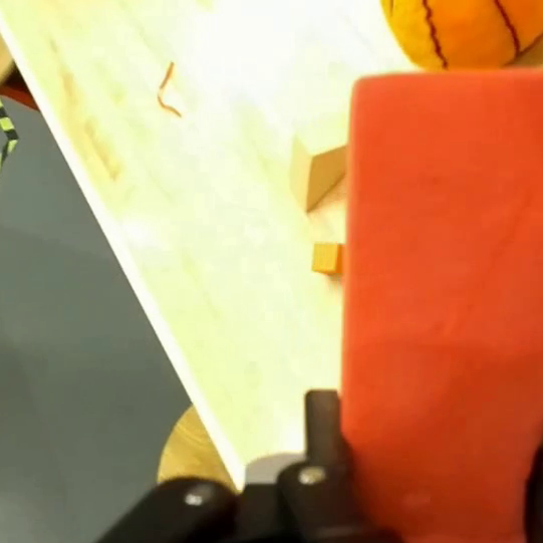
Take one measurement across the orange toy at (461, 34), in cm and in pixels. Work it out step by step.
Actual size ≈ 10.5 cm
Opposite edges: (393, 34), (540, 34)
Apparent size = 540 - 393 = 147 px
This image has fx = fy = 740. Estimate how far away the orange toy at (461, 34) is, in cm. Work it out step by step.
Distance from the camera = focal length · actual size / apparent size = 740 · 10.5 / 147 = 52.9 cm
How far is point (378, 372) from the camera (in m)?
0.129
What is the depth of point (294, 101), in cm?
69.7
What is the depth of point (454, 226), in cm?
11.9
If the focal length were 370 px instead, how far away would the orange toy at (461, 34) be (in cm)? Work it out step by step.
Distance from the camera = focal length · actual size / apparent size = 370 · 10.5 / 147 = 26.4 cm
